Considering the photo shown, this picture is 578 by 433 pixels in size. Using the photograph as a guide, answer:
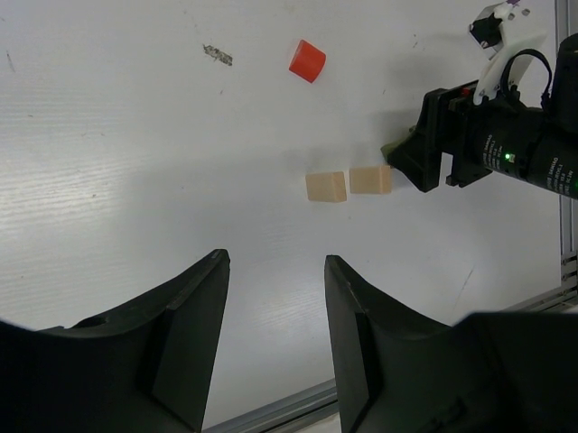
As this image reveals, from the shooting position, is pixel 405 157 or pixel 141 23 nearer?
pixel 141 23

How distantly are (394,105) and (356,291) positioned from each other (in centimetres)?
40.0

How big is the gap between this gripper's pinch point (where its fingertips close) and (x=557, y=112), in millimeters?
239

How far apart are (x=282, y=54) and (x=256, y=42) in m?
0.030

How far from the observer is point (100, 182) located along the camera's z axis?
0.320 metres

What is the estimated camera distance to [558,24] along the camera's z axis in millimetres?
561

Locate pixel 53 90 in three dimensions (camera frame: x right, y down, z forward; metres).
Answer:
(-0.202, -0.111, 0.301)

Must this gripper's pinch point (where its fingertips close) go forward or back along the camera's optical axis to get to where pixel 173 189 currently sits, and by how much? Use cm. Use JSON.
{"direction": "forward", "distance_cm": 19.7}

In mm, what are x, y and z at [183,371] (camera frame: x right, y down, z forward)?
(-27, 39, 91)

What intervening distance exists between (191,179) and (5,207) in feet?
0.508

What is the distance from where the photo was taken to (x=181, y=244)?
35.3 cm

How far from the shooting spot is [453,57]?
478 mm

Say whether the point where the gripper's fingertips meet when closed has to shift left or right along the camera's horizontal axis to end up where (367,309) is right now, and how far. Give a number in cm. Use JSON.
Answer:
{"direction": "right", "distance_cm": 2.5}

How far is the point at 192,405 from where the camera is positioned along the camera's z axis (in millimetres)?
99

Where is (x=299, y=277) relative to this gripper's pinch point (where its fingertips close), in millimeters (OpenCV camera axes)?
(18, 50, 259)

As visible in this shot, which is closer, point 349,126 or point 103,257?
point 103,257

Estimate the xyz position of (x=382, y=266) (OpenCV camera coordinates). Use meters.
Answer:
(0.120, 0.060, 0.455)

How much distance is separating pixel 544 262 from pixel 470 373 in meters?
0.696

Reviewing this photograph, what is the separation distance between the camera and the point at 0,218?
0.292 m

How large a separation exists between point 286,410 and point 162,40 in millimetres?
419

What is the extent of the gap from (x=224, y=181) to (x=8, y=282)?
20.6 centimetres

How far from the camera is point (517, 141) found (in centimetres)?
29.2

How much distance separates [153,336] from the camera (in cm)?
7.0

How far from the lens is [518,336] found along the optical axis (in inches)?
1.30

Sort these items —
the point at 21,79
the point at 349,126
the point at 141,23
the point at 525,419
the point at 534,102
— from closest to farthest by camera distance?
the point at 525,419 → the point at 21,79 → the point at 141,23 → the point at 349,126 → the point at 534,102

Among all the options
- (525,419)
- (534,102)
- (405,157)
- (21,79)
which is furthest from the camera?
(534,102)
